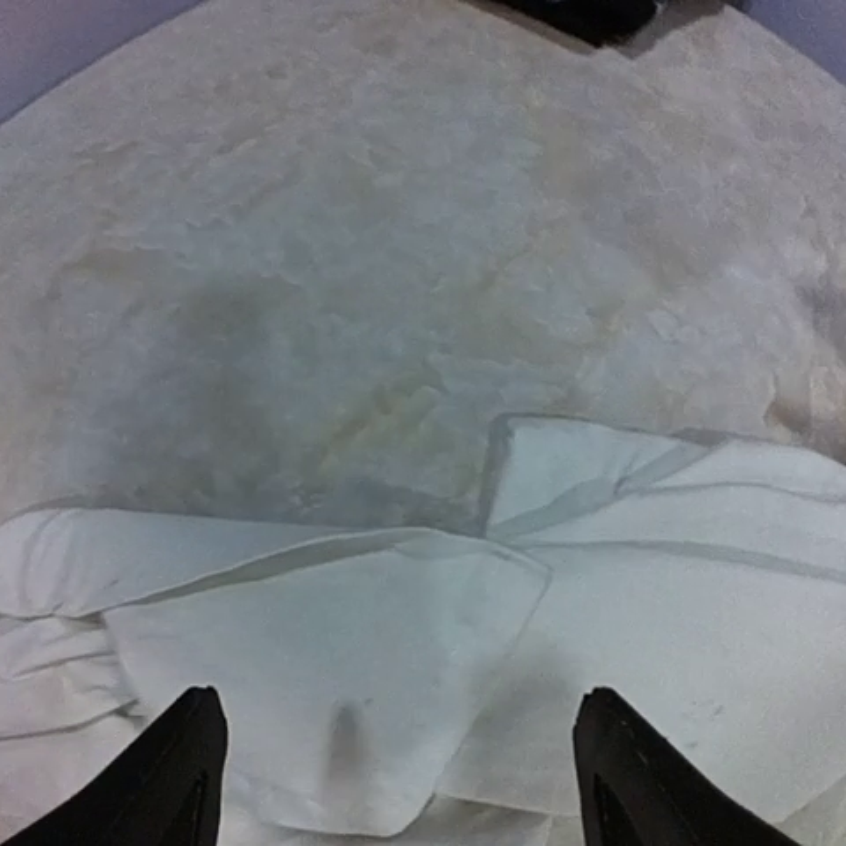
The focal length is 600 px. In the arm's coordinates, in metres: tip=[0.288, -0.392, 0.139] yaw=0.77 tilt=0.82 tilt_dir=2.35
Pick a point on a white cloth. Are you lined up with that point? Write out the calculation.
White cloth: pixel (741, 582)
Where the gripper would land if it went straight down: (402, 681)
Offset right in the picture: about 0.142 m
Offset up in the picture: about 0.031 m
Picture right, in the arm's axes = (cos(yaw), sin(yaw)) = (cos(0.77), sin(0.77)) = (0.718, 0.696)
Picture up, in the arm's axes = (-sin(yaw), cos(yaw)) = (-0.696, 0.718)
Move = offset right * picture right + offset up * picture up = 0.142 * (0.718, 0.696) + 0.031 * (-0.696, 0.718) = (0.080, 0.121) m
Goal = tip + move = (0.288, -0.392) + (0.080, 0.121) = (0.368, -0.271) m
Length of the move = sqrt(0.080^2 + 0.121^2) = 0.145 m
Lined up (within 0.02 m)? 0.145 >= 0.02, so no
